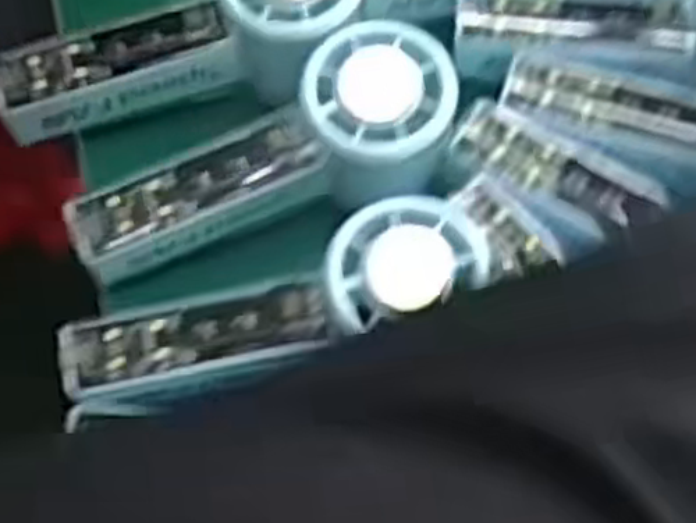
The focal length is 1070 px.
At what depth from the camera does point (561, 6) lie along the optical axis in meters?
0.447

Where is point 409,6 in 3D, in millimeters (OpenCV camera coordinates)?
(26, -109, 462)

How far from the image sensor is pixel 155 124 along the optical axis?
462 millimetres

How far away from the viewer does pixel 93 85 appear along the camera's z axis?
420 mm

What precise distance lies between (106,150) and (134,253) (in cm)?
7.5

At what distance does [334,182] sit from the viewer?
1.377ft

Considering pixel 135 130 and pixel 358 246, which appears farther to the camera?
pixel 135 130

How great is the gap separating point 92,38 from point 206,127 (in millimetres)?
66

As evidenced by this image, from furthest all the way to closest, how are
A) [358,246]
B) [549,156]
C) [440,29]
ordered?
[440,29], [549,156], [358,246]

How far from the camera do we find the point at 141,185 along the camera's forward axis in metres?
0.404

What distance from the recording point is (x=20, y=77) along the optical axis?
42.3cm

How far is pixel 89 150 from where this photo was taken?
0.450m

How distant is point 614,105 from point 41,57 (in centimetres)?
22.8

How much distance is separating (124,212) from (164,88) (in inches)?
2.46

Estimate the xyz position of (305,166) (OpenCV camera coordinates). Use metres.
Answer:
(-0.016, -0.036, 0.412)

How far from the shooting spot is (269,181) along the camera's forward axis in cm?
41.0

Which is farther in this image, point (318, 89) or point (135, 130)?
point (135, 130)

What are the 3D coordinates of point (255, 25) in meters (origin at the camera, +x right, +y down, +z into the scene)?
(-0.035, -0.090, 0.412)

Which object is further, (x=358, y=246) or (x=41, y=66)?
(x=41, y=66)

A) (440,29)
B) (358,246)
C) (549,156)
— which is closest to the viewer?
(358,246)

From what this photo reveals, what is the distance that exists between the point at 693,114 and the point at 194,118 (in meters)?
0.207

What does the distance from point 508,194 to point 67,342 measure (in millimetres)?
172

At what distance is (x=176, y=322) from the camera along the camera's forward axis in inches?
15.03
